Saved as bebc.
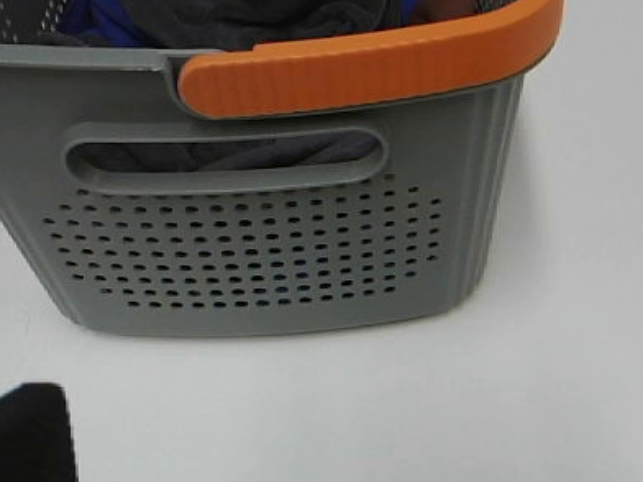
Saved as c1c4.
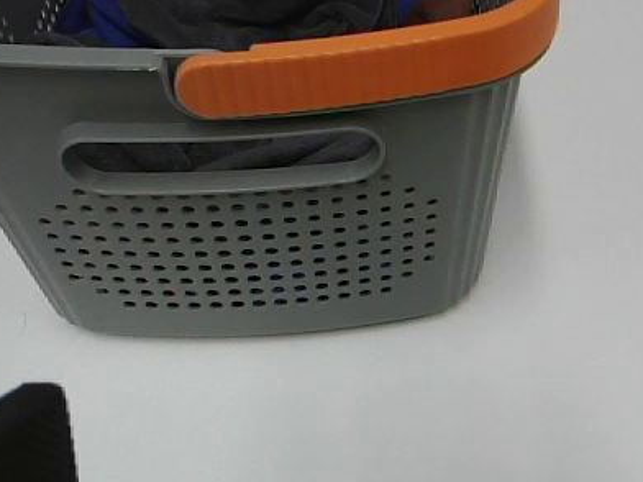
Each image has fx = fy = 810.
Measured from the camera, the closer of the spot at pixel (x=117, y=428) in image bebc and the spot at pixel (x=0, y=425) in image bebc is the spot at pixel (x=0, y=425) in image bebc.
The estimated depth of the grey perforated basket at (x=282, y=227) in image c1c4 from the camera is 0.348m.
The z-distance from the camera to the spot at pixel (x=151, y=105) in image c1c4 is 0.289m.
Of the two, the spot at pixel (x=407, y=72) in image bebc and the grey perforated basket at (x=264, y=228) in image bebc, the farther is the grey perforated basket at (x=264, y=228) in image bebc.
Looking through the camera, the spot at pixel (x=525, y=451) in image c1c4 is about 0.375m away.
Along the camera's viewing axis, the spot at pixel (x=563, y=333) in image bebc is 0.414m out.
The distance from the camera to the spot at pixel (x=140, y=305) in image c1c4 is 0.400m.
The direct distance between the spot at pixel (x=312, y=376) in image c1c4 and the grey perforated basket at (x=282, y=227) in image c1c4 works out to 0.097m.
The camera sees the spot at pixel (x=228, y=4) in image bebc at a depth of 0.507m.
